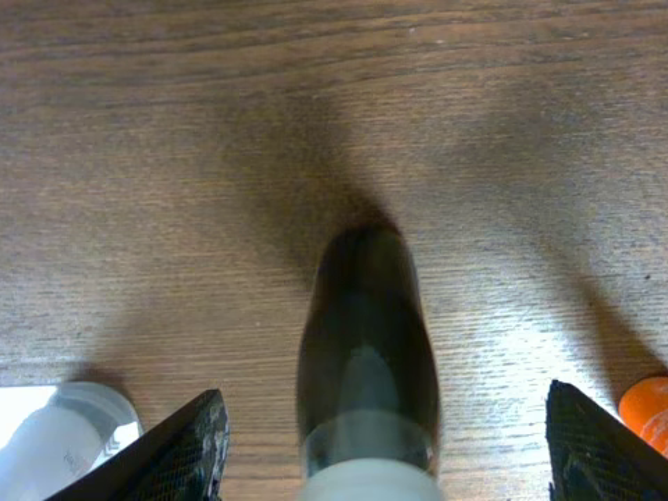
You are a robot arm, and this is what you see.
point <589, 244> distance from viewpoint: 15.2 cm
farther from viewpoint point <464, 436> vs point <149, 480>: Point <464, 436>
measured depth of point <572, 465>: 8.1 cm
point <498, 366> farther than point <486, 21> by: 4.7 cm
point <262, 209> camera depth: 15.6 cm
straight-line distance point <486, 21> to point <262, 209>: 9.1 cm
real distance point <464, 436> to point <572, 465>: 11.7 cm
